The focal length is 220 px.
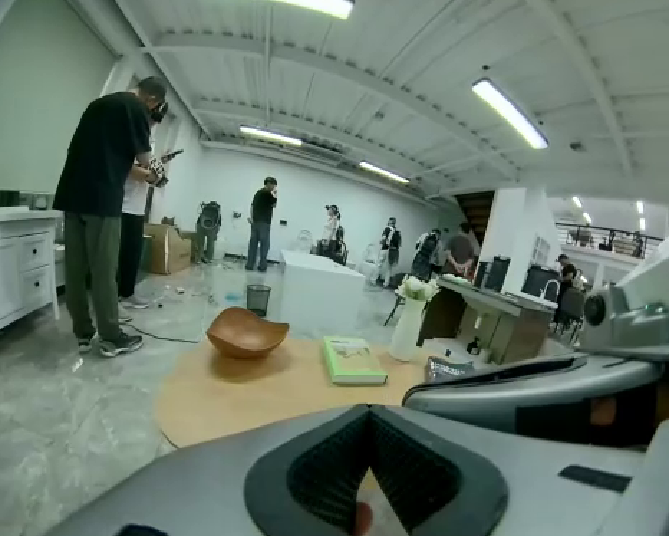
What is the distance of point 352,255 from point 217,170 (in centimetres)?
377.2

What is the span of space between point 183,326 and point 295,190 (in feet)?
13.866

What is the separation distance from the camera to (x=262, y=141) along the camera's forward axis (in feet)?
15.025

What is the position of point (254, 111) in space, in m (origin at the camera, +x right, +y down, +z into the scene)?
(-1.418, -2.721, 3.381)

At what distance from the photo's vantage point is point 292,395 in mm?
456

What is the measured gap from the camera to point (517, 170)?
283.7 centimetres

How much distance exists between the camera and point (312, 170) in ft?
16.574

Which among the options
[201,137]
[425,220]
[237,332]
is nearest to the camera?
[237,332]

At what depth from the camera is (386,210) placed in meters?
5.444

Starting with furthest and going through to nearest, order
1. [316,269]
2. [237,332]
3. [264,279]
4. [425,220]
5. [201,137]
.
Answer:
[425,220] → [201,137] → [264,279] → [316,269] → [237,332]

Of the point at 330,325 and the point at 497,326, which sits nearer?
the point at 497,326

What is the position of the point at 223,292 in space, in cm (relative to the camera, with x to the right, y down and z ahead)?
(-135.4, 26.7, 252.3)

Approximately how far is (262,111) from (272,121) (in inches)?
9.86

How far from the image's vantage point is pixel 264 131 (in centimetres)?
373.6

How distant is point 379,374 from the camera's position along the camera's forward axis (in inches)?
21.95

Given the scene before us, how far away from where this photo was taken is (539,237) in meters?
3.589

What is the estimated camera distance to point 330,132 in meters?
3.762

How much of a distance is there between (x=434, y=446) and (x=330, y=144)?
16.736 ft

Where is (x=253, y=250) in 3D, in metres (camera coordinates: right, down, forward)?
(-1.555, -0.349, 4.139)

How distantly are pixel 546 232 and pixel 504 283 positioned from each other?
2549mm

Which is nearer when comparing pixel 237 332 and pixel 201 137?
pixel 237 332

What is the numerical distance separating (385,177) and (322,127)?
2.010 m
